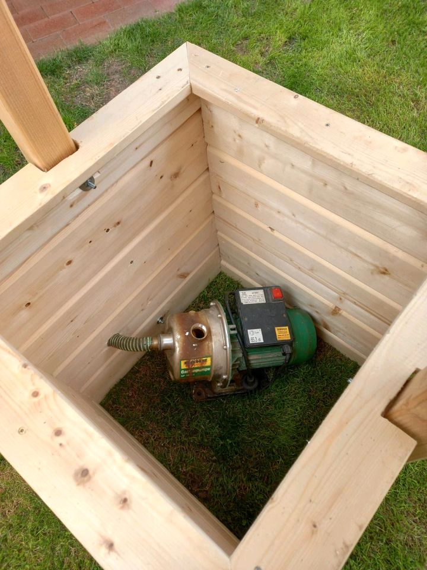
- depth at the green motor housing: 4.5 feet.
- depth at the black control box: 4.6 feet.
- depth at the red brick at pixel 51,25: 6.5 feet.
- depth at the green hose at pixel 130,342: 4.4 feet.
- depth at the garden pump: 4.5 feet.
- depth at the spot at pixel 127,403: 5.0 feet.
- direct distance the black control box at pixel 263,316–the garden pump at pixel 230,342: 0.3 feet.
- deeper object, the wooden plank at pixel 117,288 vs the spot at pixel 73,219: The wooden plank at pixel 117,288.
